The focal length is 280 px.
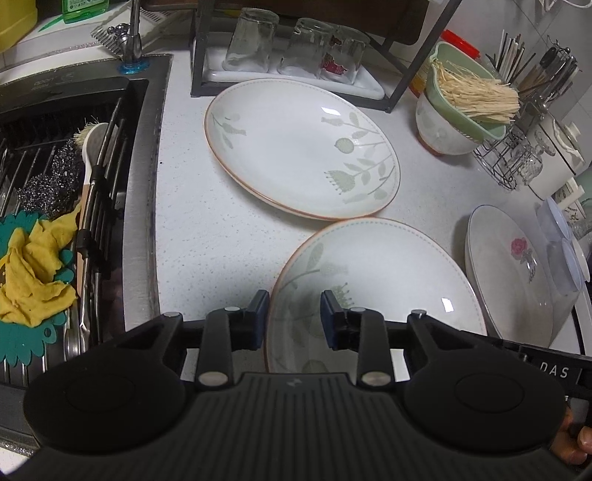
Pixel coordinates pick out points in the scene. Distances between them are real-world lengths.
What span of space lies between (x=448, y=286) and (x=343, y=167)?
0.151 meters

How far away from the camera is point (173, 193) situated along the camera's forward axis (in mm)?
202

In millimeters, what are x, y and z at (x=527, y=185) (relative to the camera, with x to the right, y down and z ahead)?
(588, -122, 510)

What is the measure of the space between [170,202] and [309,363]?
153 mm

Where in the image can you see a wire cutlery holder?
(525, 111)

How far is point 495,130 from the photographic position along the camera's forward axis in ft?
1.000

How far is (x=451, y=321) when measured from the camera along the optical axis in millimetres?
200

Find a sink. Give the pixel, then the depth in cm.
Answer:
(141, 203), 18.9 cm

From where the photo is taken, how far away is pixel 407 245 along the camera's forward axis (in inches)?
8.27

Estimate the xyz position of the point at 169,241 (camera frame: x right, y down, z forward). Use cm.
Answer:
(-8.9, 0.6, 18.2)

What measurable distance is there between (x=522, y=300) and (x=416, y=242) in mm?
231

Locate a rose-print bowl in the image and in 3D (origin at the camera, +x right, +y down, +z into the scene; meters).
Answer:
[514, 274], at (0.299, 0.056, 0.288)

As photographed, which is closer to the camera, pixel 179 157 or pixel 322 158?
pixel 179 157

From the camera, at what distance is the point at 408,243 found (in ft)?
0.689

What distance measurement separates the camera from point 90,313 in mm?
167

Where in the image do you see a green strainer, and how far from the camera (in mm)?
(452, 116), 288 mm

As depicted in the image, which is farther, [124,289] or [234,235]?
[234,235]

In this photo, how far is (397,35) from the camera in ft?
1.070

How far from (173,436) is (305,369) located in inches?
5.15

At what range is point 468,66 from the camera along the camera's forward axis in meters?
0.307
